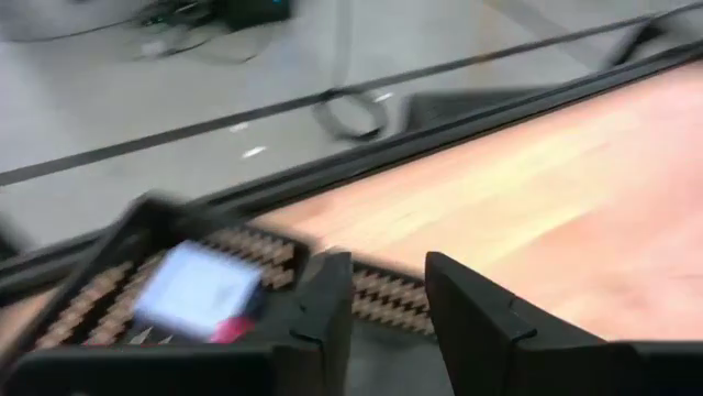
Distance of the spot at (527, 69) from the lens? 2.1 m
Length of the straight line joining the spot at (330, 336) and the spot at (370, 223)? 0.2 m
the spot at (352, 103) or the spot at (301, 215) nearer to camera The spot at (301, 215)
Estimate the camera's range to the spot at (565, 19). 2.5 m
